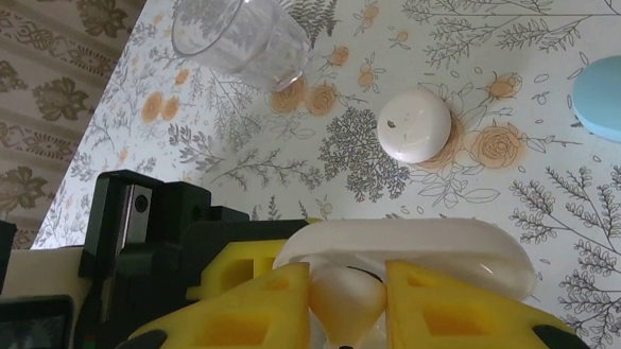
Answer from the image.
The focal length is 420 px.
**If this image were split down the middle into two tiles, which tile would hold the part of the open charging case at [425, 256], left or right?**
right

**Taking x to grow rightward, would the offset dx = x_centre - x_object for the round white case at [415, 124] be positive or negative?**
negative

